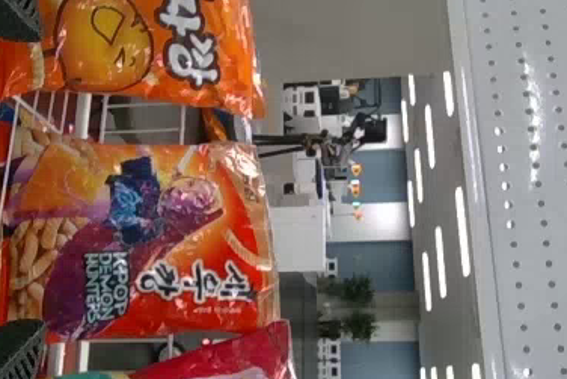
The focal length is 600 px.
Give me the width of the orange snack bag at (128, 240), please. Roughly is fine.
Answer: 142 millimetres
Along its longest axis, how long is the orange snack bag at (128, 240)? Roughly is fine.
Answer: 203 millimetres
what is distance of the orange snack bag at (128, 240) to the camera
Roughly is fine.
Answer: 434 millimetres
